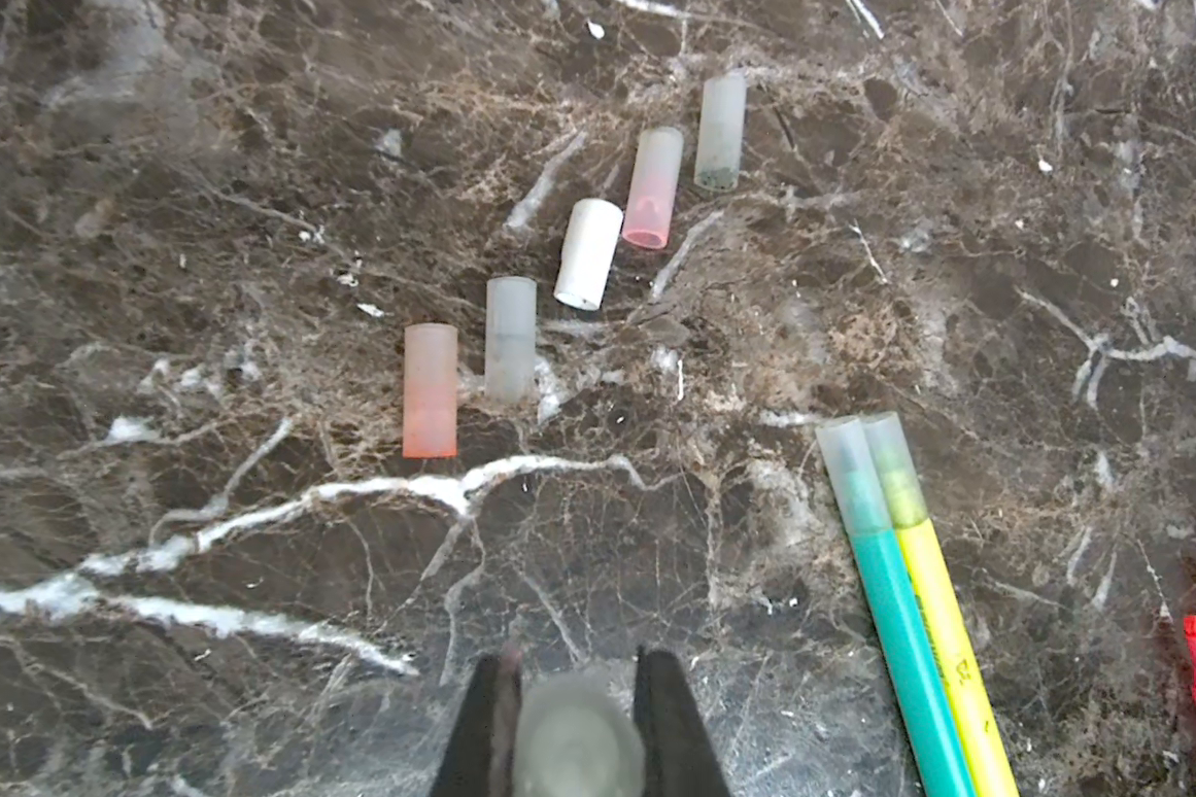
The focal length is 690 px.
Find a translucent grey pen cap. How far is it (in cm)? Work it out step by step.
Location: (578, 749)
Opposite edges: (513, 794), (640, 794)
Apparent span = 640 − 513 = 127 px
Actual span ≈ 1.3 cm
Depth = focal length × actual span ÷ apparent span = 690 × 1.3 ÷ 127 = 7.1 cm
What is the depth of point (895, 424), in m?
0.242
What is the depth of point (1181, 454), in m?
0.299
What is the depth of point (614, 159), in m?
0.241
